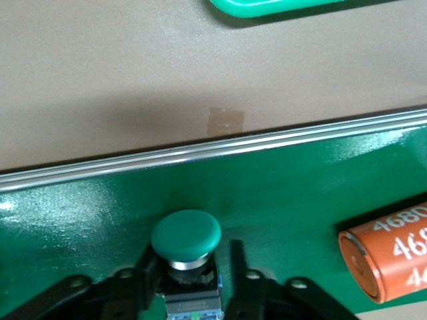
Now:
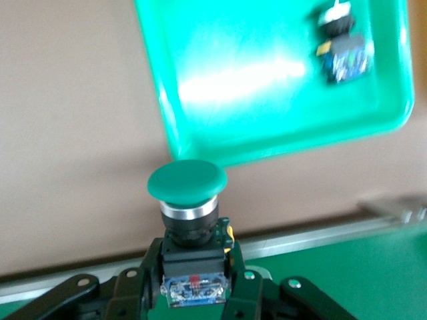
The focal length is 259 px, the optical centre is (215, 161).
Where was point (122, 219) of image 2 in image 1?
[116, 97]
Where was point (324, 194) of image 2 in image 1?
[405, 73]
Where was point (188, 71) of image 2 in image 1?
out of view
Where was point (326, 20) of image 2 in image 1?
out of view
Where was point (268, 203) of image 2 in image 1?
[328, 83]
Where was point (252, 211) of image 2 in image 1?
[305, 94]
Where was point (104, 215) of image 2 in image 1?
[88, 90]
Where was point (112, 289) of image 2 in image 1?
on the gripper
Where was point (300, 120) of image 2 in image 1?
out of view
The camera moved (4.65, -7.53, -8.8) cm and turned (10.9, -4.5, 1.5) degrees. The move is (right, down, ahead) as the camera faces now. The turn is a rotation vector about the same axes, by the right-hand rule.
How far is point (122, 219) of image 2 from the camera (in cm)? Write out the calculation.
In image 1: (116, 97)
Lens distortion: small
Corrected for the turn = (116, 97) rotated by (-10.9, 4.5, -1.5) degrees = (140, 151)
Disparity in y = 151 - 219 = -68 px
Pixels from centre = 151 - 161 = -10 px
Depth = (focal length * move down - pixels from centre * move ahead) / disparity = (259 * (-7.53) - (-10) * (-8.8)) / (-68) = (-1950.27 - 88) / (-68) = -2038.27 / (-68) = 30.0 cm
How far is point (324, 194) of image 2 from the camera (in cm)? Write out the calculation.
In image 1: (405, 73)
Lens distortion: small
Corrected for the turn = (405, 73) rotated by (-10.9, 4.5, -1.5) degrees = (426, 116)
Disparity in x = 426 - 324 = 102 px
Pixels from centre = 426 - 215 = 211 px
Depth = (focal length * move right - pixels from centre * move ahead) / disparity = (259 * 4.65 - 211 * (-8.8)) / 102 = (1204.35 - (-1856.8)) / 102 = 3061.15 / 102 = 30.0 cm
